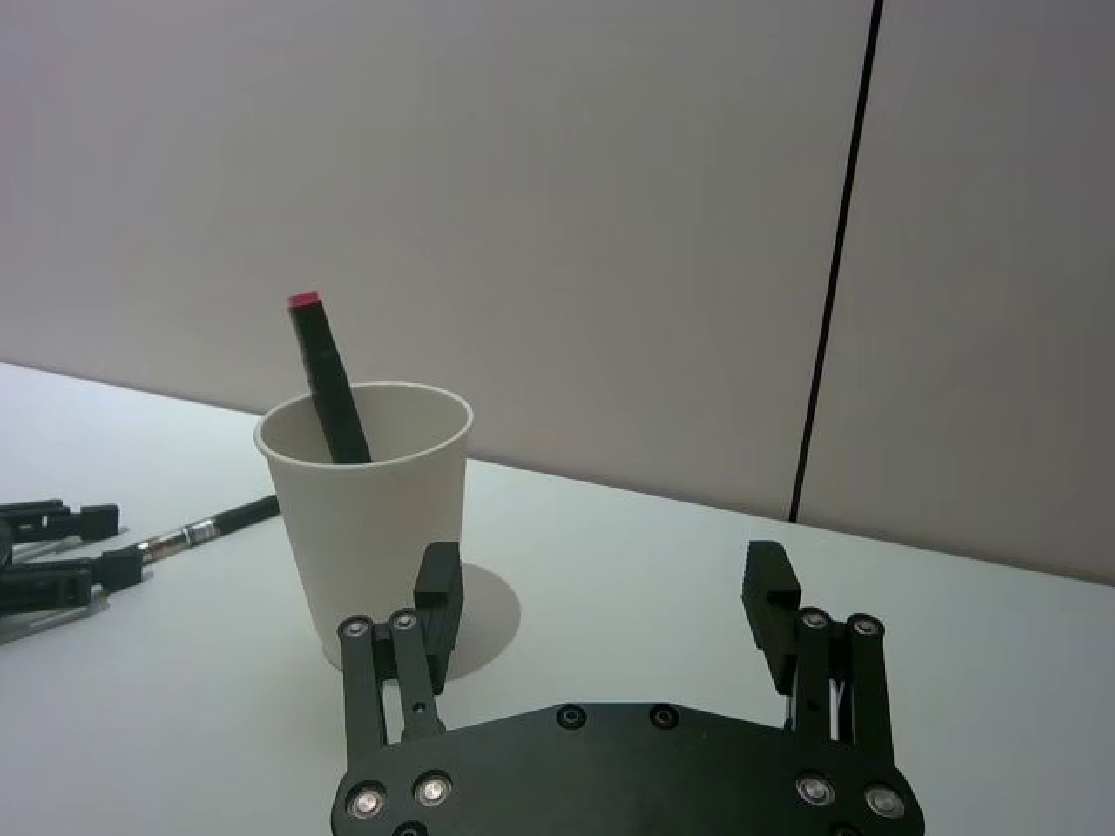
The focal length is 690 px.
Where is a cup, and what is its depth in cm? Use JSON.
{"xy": [361, 523], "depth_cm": 25.6}
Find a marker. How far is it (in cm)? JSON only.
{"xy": [331, 391], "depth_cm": 30.0}
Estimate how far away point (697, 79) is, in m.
0.360
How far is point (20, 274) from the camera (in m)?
0.618
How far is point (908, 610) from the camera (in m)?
0.350
